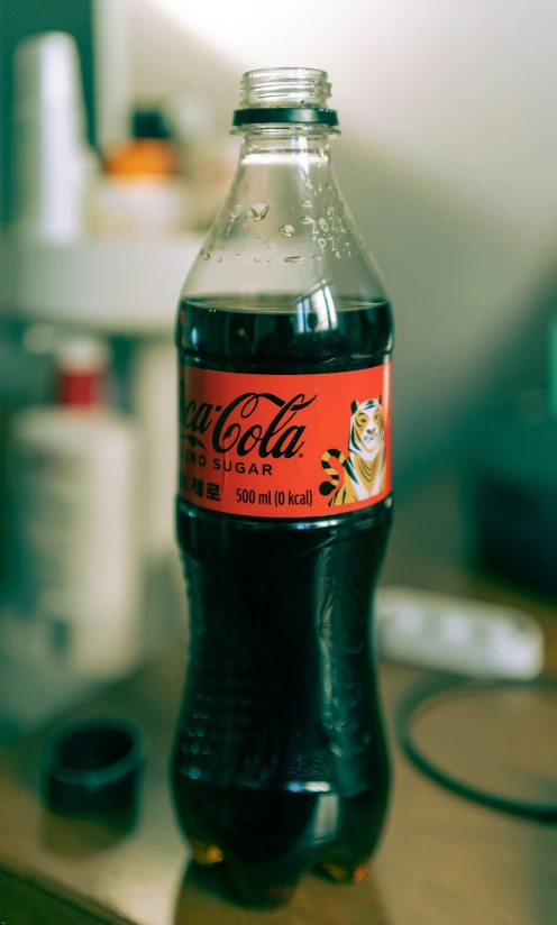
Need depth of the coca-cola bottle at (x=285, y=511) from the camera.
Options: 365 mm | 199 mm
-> 365 mm
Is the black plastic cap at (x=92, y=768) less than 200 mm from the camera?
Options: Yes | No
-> No
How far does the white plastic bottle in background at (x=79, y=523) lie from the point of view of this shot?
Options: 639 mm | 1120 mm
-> 639 mm
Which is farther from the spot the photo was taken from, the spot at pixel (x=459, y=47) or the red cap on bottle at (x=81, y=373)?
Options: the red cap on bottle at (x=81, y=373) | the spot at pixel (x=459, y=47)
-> the red cap on bottle at (x=81, y=373)
